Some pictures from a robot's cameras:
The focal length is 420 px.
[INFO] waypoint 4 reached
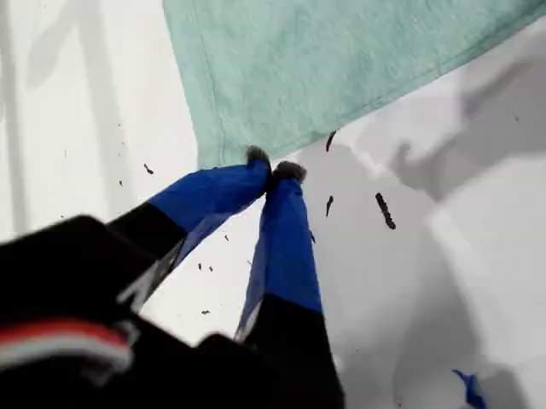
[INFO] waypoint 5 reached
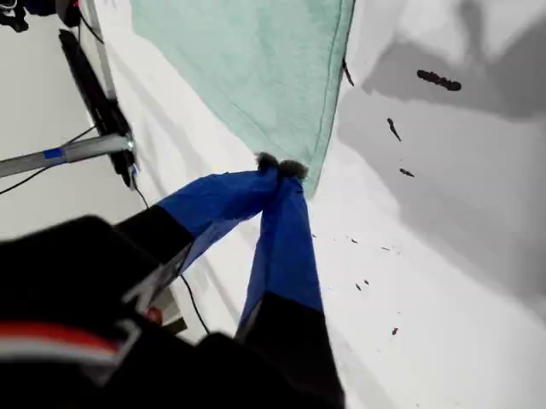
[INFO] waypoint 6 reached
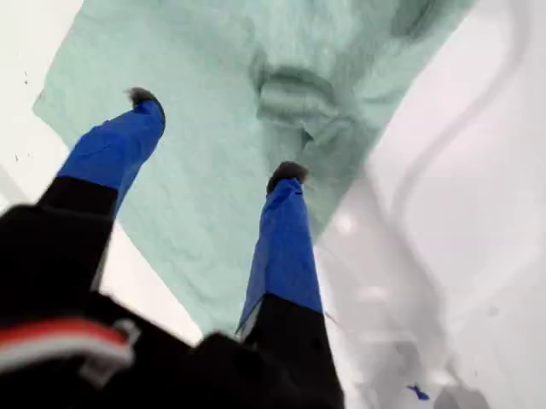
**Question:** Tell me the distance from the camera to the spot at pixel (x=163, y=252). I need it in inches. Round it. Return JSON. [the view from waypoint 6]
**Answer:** {"result_in": 14}

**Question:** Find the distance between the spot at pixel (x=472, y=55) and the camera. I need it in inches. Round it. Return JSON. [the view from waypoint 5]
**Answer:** {"result_in": 5}

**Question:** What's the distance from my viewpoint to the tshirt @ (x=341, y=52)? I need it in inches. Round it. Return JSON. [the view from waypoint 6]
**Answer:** {"result_in": 9}

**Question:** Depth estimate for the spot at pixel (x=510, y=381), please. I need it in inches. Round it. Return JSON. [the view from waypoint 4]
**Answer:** {"result_in": 6}

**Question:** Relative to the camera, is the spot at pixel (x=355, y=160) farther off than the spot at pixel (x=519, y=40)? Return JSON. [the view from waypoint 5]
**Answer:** {"result": true}

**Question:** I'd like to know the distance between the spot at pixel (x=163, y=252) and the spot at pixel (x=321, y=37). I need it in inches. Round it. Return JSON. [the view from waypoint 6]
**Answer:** {"result_in": 8}

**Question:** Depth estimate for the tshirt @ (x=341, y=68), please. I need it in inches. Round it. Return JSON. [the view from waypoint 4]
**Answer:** {"result_in": 7}

